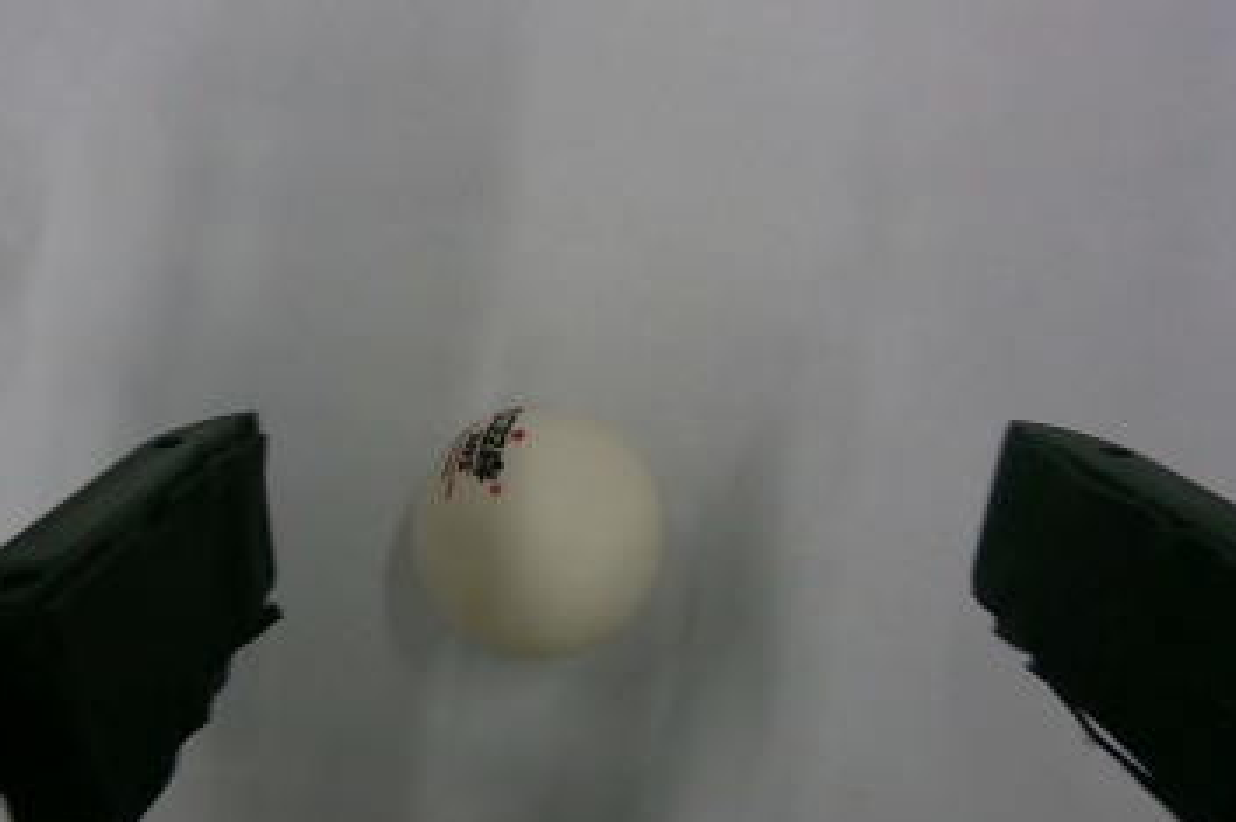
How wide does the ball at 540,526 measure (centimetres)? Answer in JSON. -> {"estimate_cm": 3.8}
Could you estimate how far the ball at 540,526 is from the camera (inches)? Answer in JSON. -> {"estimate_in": 4.2}
